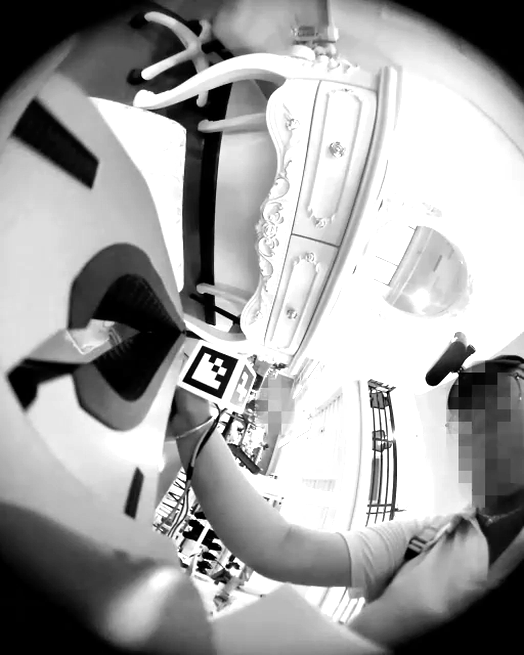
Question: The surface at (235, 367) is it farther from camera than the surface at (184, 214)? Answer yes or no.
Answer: no

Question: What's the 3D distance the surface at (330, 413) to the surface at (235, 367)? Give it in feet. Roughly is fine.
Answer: 14 ft

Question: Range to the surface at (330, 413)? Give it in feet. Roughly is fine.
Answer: 11 ft

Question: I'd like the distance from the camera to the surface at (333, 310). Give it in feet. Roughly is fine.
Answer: 3 ft

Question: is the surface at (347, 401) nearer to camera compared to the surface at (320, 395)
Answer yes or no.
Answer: yes

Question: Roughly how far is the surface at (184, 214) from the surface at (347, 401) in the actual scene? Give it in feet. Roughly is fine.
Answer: 12 ft

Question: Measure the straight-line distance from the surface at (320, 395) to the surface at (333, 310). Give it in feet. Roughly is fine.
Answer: 14 ft

